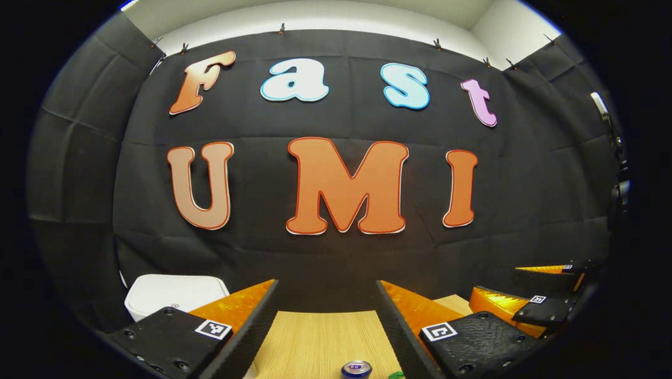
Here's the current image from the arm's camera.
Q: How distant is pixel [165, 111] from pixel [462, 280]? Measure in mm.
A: Roughly 1614 millimeters in a straight line.
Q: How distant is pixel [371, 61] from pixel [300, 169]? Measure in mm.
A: Roughly 602 millimeters in a straight line.
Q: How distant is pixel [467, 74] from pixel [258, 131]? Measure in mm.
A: Roughly 1037 millimeters in a straight line.
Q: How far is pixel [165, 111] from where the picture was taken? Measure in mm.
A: Somewhere near 623 millimeters.
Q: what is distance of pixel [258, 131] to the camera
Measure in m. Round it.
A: 0.65 meters from the camera.
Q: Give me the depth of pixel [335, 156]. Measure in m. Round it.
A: It's roughly 0.63 meters from the lens.
